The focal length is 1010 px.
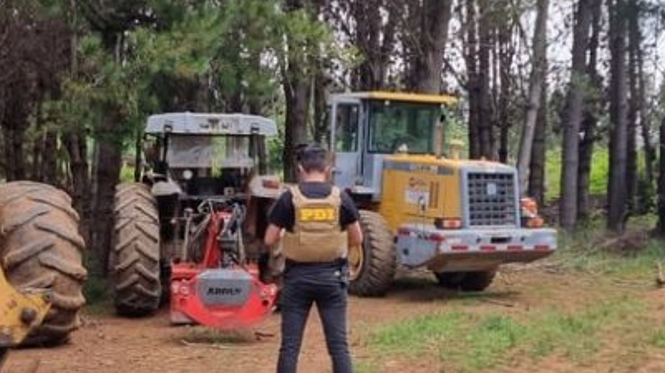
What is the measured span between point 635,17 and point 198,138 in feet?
45.4

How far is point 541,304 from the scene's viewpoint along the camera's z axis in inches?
482

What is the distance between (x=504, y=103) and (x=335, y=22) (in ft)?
21.3

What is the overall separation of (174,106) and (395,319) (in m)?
4.19

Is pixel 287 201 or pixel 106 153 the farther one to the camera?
pixel 106 153

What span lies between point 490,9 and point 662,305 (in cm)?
684

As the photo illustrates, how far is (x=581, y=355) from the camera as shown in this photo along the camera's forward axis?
8.48 m

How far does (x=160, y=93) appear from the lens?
40.0 feet

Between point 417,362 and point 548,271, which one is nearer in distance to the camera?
point 417,362

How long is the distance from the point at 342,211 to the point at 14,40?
558 inches

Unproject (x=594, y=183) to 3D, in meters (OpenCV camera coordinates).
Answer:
(8.64, -0.10, 33.72)

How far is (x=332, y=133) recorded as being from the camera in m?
13.7

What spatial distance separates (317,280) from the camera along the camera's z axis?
20.0 ft

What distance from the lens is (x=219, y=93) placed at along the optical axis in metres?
15.8

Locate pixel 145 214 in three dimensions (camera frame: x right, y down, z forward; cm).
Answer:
(-193, 29, 1028)

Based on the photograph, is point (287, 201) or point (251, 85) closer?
point (287, 201)

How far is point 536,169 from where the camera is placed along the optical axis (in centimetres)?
2430

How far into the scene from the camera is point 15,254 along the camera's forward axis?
739 cm

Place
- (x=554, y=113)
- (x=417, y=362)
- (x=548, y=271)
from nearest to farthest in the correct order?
(x=417, y=362) → (x=548, y=271) → (x=554, y=113)

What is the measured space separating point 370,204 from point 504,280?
261cm

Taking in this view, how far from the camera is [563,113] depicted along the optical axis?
2311cm

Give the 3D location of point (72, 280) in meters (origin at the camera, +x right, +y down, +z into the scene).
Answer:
(-1.99, 0.72, 7.61)

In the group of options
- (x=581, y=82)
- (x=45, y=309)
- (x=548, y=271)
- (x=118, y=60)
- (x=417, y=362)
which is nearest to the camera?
(x=45, y=309)
